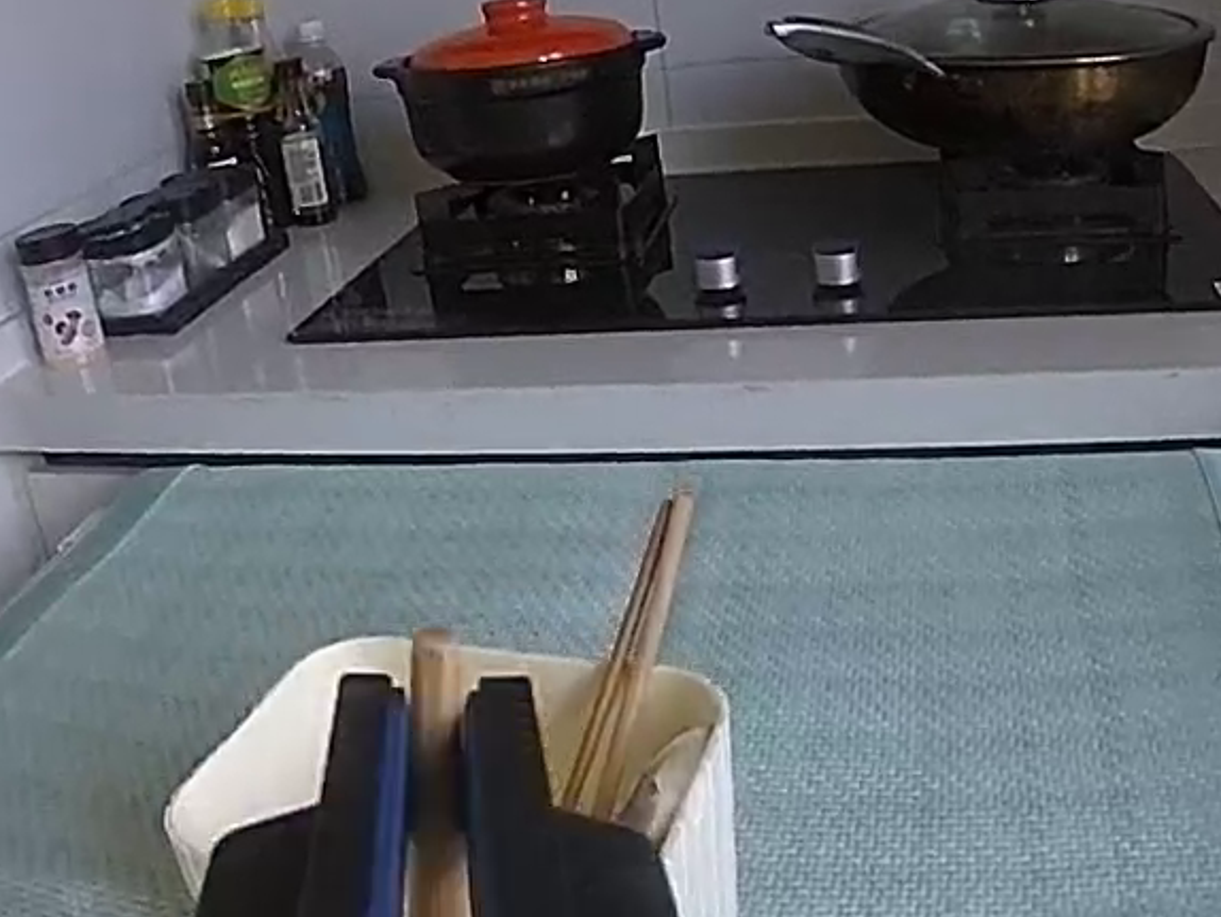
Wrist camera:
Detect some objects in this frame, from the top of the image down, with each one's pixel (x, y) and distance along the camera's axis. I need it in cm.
black pot: [562, 115]; 105.8 cm
spice jar: [243, 220]; 126.2 cm
spice jar: [135, 256]; 109.7 cm
spice jar: [58, 284]; 104.6 cm

